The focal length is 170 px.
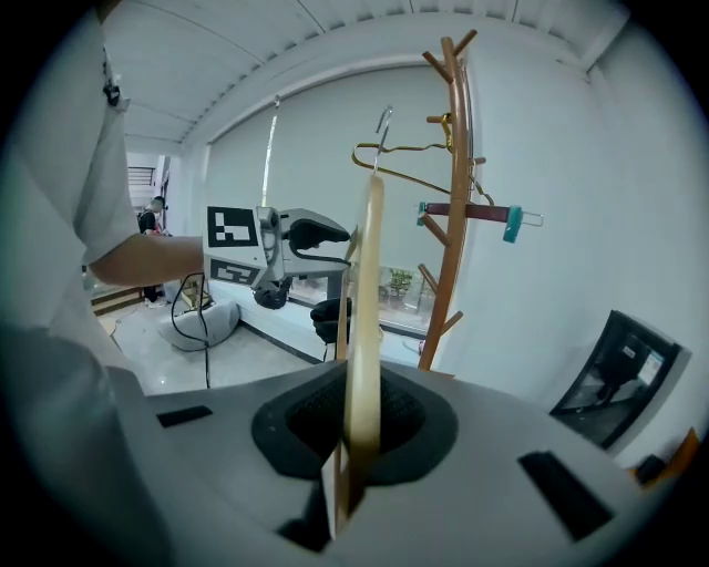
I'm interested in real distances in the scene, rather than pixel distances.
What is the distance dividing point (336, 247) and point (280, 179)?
86.9 cm

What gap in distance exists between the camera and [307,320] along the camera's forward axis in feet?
4.582

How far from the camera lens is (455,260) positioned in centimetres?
30.7

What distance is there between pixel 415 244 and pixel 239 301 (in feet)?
6.023

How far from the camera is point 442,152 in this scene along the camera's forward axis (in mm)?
831

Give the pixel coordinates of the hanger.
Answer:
(367,311)

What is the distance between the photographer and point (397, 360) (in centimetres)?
107.3

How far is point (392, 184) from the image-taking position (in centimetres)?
100.2

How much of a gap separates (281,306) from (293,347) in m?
0.414

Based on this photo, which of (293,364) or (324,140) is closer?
(324,140)

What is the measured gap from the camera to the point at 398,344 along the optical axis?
1.203 metres

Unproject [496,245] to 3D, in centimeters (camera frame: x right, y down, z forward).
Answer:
(67.8, -16.7, 66.6)

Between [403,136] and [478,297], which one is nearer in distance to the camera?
[478,297]

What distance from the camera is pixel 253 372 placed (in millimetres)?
1177

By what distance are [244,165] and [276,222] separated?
2.180m

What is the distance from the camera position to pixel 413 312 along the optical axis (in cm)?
151.0

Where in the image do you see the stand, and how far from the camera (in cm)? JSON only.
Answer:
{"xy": [455, 199], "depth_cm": 27.8}

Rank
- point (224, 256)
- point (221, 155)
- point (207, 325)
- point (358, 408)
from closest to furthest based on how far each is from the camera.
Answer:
point (358, 408) → point (224, 256) → point (207, 325) → point (221, 155)

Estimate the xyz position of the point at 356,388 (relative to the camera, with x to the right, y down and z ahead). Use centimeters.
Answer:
(-0.1, 5.8, 8.0)
